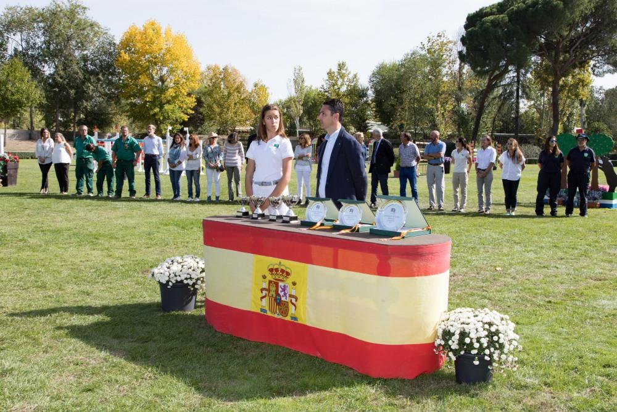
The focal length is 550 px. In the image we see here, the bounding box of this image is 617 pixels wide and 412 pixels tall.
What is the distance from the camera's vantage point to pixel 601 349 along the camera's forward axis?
15.4 feet

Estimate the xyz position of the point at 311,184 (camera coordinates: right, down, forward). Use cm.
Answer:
(11, -83, 2178)

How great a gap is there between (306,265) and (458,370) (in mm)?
1398

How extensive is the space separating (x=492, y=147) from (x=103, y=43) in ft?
198

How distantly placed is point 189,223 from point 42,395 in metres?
7.64

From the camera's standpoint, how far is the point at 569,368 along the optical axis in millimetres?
4316

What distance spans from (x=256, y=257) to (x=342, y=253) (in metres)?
0.98

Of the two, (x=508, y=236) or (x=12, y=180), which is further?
(x=12, y=180)

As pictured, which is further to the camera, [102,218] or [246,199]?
[102,218]

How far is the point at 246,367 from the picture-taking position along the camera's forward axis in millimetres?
4387

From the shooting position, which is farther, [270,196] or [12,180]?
[12,180]

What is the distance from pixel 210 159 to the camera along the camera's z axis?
51.0 ft

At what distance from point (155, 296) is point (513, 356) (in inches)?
156

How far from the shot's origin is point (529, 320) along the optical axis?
18.2ft

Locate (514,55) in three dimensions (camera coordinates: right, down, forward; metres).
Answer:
(14.71, -10.76, 39.56)

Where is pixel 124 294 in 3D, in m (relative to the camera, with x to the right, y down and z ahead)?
(-2.15, 1.04, 6.46)

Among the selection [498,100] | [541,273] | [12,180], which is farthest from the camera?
[498,100]

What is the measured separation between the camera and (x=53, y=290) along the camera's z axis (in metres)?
6.61

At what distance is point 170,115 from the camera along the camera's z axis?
5934 centimetres

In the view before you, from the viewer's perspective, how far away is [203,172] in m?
27.9

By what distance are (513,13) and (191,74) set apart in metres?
34.1

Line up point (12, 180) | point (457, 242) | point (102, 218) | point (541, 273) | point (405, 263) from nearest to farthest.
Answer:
point (405, 263)
point (541, 273)
point (457, 242)
point (102, 218)
point (12, 180)

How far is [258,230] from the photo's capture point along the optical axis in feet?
15.9
